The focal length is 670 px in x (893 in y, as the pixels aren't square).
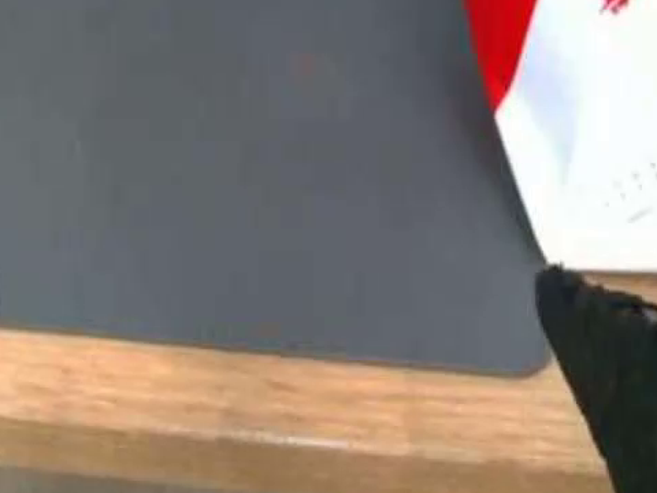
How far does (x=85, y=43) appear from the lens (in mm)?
286

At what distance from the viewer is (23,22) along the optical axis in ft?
0.964

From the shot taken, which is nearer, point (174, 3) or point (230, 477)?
point (230, 477)

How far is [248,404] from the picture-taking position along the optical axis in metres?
0.189

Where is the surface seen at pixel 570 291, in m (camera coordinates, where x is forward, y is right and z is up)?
(0.125, 0.041, -0.006)

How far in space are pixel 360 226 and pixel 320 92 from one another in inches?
2.39

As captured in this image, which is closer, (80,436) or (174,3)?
(80,436)

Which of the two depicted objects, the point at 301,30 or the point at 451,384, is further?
the point at 301,30

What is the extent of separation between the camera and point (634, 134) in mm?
203

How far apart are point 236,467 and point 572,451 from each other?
9.2cm

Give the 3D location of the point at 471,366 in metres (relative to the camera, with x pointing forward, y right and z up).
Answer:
(0.206, 0.041, -0.027)

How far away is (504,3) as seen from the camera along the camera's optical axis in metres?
0.218

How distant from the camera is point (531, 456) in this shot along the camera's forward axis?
0.626ft

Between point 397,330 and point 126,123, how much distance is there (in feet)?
0.407

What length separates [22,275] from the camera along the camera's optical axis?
20.9 cm

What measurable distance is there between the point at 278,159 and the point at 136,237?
0.194 ft

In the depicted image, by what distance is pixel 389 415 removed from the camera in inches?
7.60

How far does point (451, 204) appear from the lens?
244mm

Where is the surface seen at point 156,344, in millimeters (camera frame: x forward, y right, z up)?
(198, -53, -23)

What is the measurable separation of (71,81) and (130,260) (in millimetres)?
88
